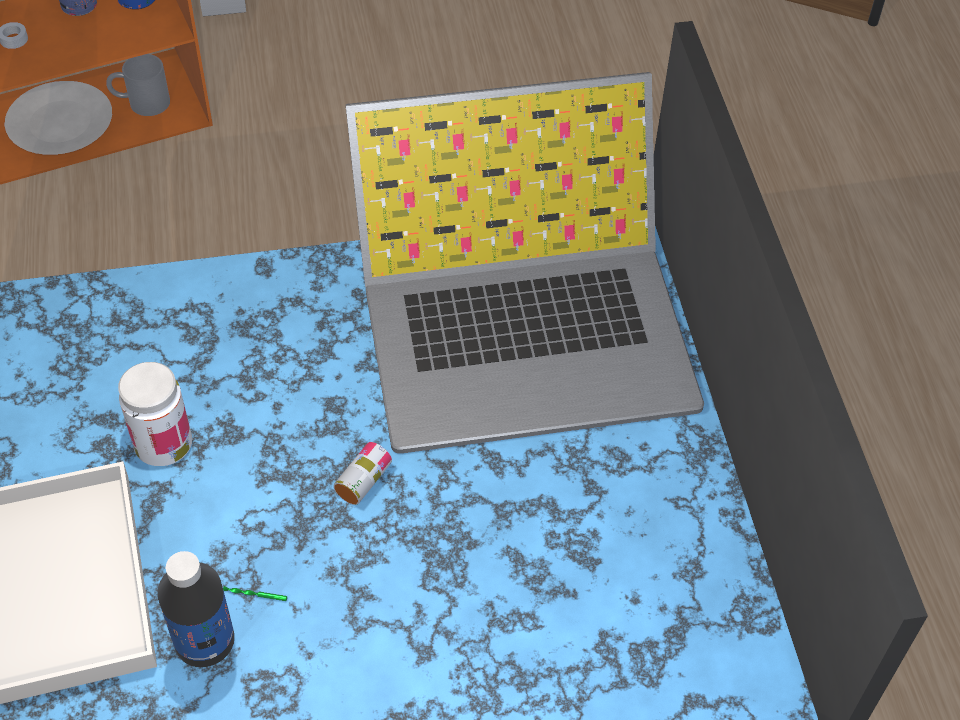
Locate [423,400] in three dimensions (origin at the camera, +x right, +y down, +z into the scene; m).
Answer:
(-0.062, 0.044, 1.590)

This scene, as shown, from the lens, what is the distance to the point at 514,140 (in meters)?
1.647

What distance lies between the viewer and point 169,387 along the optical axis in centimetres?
147.1

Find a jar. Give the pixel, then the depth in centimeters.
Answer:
(155, 413), 147.1 centimeters

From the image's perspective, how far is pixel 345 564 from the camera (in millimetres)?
1480

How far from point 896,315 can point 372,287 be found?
1.235 m

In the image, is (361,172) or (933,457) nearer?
(361,172)

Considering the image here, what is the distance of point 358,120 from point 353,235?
1055 mm

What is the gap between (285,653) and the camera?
1.420 m

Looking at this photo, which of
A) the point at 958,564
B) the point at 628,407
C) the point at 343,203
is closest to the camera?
the point at 628,407

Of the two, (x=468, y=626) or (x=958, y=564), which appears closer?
(x=468, y=626)

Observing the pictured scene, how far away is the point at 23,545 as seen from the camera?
148.3 centimetres

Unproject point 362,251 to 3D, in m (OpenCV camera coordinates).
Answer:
(-0.135, -0.125, 1.670)

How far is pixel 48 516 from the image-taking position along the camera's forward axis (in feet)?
4.934

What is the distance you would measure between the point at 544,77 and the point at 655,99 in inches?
8.95

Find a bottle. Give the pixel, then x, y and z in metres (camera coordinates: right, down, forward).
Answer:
(195,611), at (-0.260, 0.229, 1.326)

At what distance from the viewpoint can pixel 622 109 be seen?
5.422 ft

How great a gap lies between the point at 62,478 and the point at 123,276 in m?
0.298

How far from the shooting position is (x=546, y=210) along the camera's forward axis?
66.35 inches
